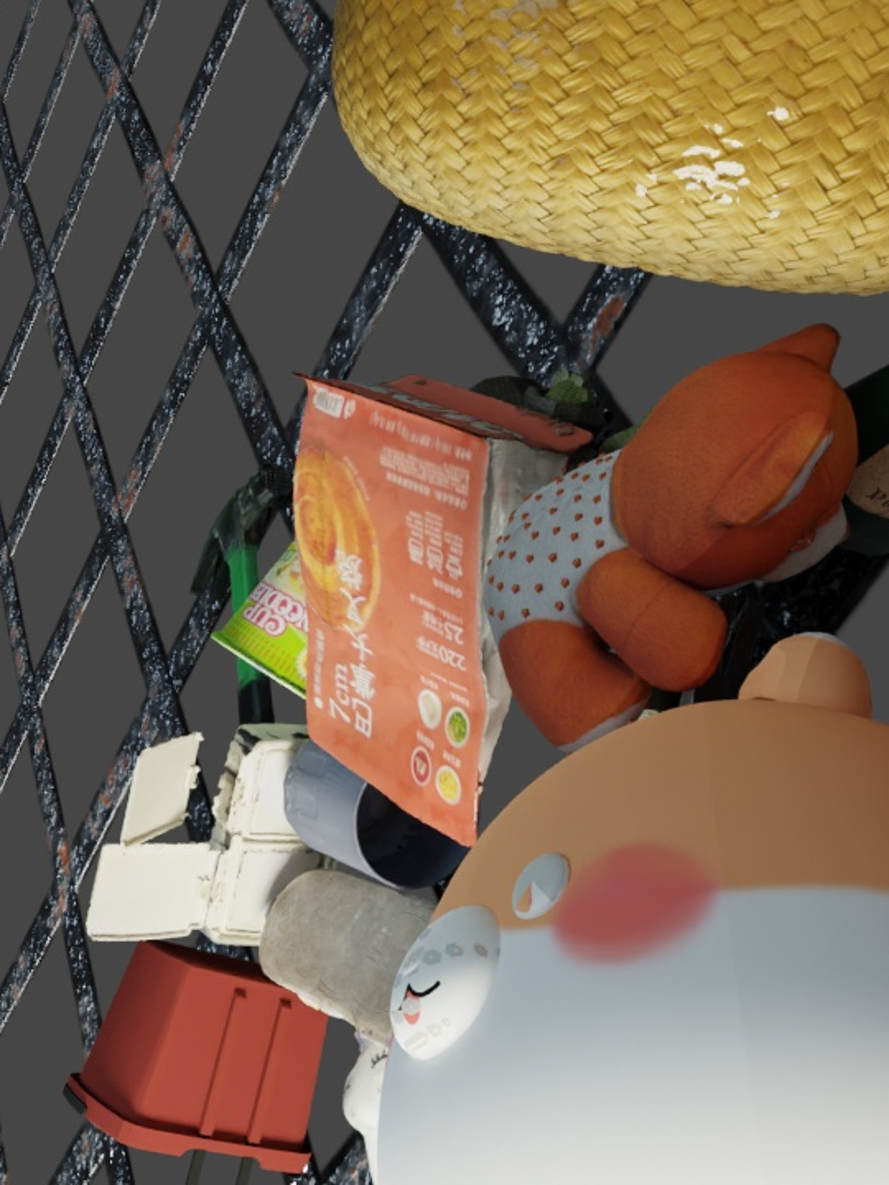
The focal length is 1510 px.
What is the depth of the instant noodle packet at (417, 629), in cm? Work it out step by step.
Opposite edges: (468, 390), (357, 776)
Actual size ≈ 21.2 cm
Size in the image = √((468 - 357)² + (776 - 390)²) = 402 px
Depth = focal length · actual size / size in the image = 1510 · 21.2 / 402 = 79.6 cm
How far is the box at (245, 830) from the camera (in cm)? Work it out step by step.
Opposite edges: (96, 864), (327, 866)
Actual size ≈ 14.6 cm
Size in the image = √((327 - 96)² + (866 - 864)²) = 231 px
Depth = focal length · actual size / size in the image = 1510 · 14.6 / 231 = 95.4 cm
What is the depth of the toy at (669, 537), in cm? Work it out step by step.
Opposite edges: (503, 675), (852, 409)
Actual size ≈ 17.7 cm
Size in the image = √((852 - 503)² + (675 - 409)²) = 439 px
Depth = focal length · actual size / size in the image = 1510 · 17.7 / 439 = 60.9 cm
